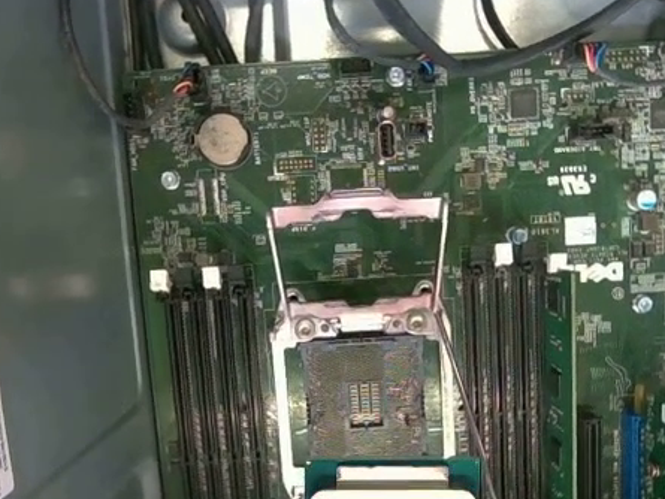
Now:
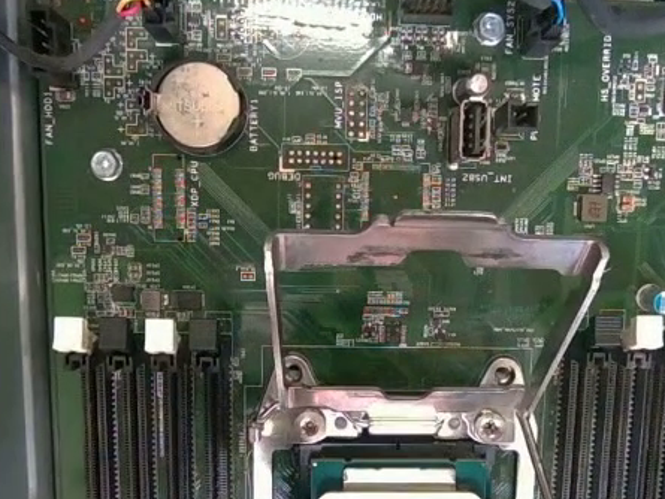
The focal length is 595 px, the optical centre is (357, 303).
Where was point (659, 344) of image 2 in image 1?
[511, 260]
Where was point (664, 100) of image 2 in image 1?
[511, 110]
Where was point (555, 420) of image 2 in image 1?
[462, 319]
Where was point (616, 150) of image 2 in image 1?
[483, 143]
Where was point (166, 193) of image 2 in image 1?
[207, 194]
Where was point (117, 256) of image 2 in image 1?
[180, 234]
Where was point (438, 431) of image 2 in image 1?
[386, 328]
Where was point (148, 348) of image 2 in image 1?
[205, 285]
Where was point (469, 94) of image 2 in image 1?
[383, 119]
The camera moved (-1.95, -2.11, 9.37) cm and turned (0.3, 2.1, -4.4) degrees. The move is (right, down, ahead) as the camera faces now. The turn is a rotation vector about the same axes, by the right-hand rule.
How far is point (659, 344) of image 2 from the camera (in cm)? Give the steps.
Same point in image 1: (511, 260)
Lens distortion: small
With the camera's turn undone = (511, 260) rotated by (-0.3, -2.1, 4.4) degrees = (491, 274)
Disparity in x = 491 - 659 = -168 px
Pixels from centre = 491 - 357 = 134 px
Depth = (focal length * move right - pixels from centre * move ahead) / disparity = (595 * (-1.95) - 134 * 9.37) / (-168) = (-1160.25 - 1255.58) / (-168) = -2415.83 / (-168) = 14.4 cm
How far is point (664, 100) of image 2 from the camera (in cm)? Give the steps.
Same point in image 1: (511, 110)
Lens distortion: small
With the camera's turn undone = (511, 110) rotated by (-0.3, -2.1, 4.4) degrees = (502, 127)
Disparity in x = 502 - 664 = -162 px
Pixels from centre = 502 - 357 = 145 px
Depth = (focal length * move right - pixels from centre * move ahead) / disparity = (595 * (-1.95) - 145 * 9.37) / (-162) = (-1160.25 - 1358.65) / (-162) = -2518.9 / (-162) = 15.5 cm
